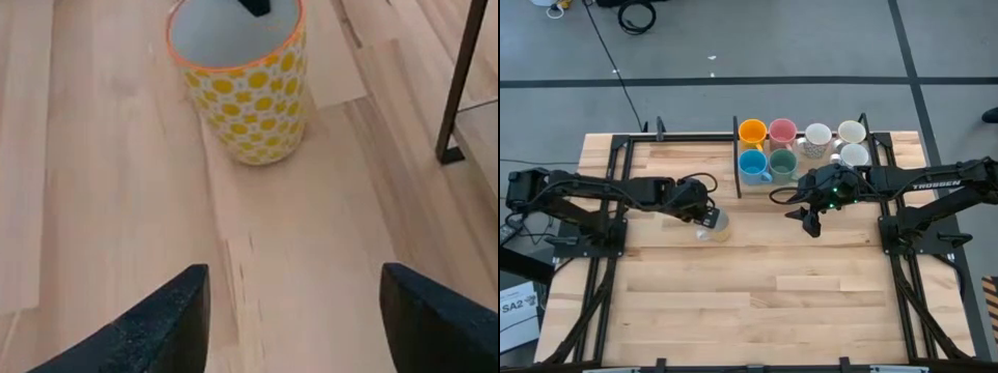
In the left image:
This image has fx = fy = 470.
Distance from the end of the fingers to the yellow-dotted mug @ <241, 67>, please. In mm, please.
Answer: Around 183 mm
